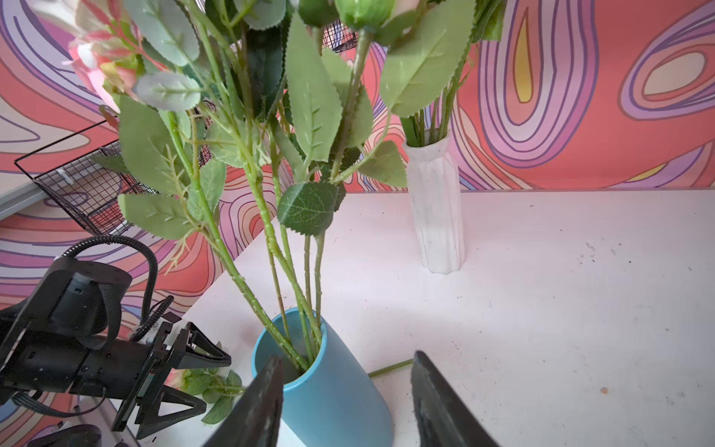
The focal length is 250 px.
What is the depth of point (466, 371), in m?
0.350
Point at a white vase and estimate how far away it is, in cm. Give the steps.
Pixel: (433, 171)
Edges: (412, 208), (460, 203)
Span in pixels = √((460 − 412)² + (208 − 203)²) = 48 px
Real span ≈ 7.6 cm
Distance = focal length × real span ÷ span in pixels = 250 × 7.6 ÷ 48 = 39.6 cm
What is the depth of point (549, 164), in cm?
55.2
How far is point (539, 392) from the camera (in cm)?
30.8
